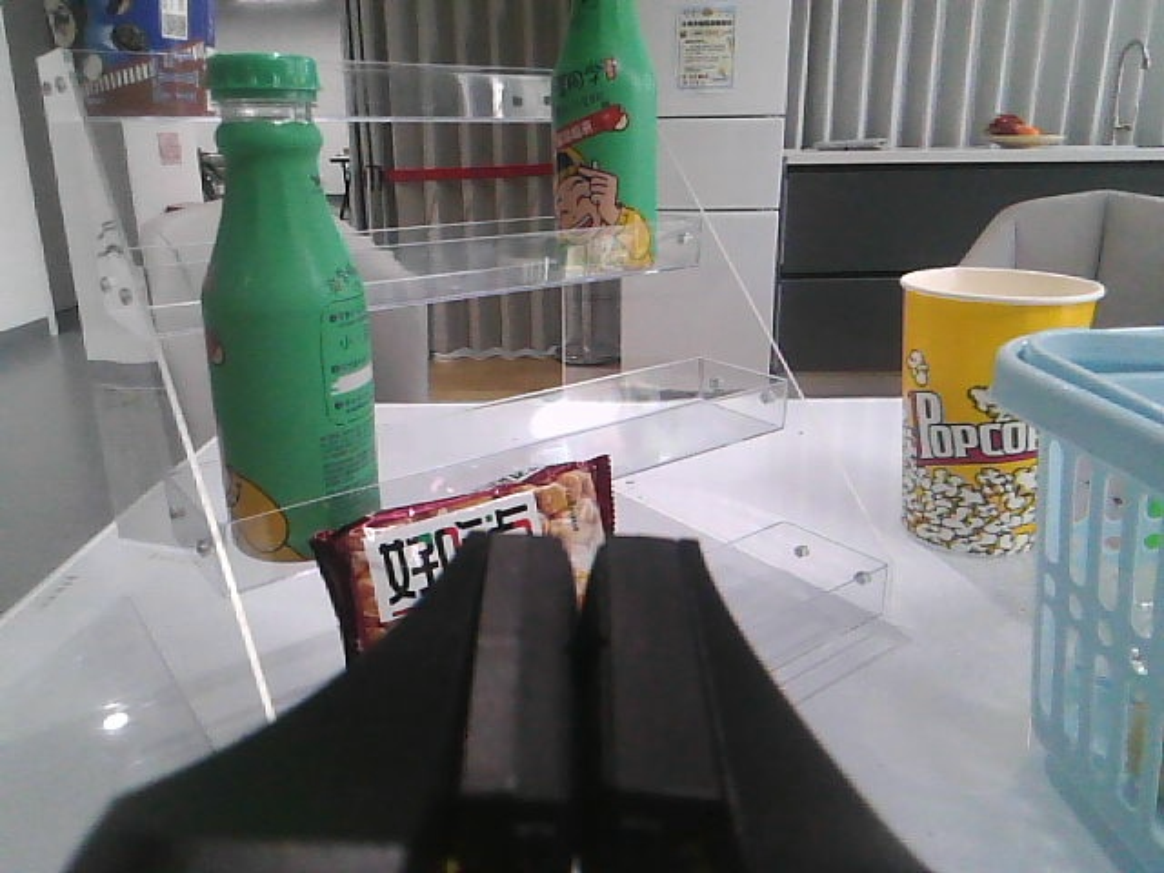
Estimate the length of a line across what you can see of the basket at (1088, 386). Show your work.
Real span ≈ 20.2 cm
Opposite edges: (1078, 330), (1078, 812)
Span in the image = 812 - 330 = 482 px
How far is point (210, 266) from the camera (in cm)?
36.2
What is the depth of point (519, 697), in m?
0.080
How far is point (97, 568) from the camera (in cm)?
60.1
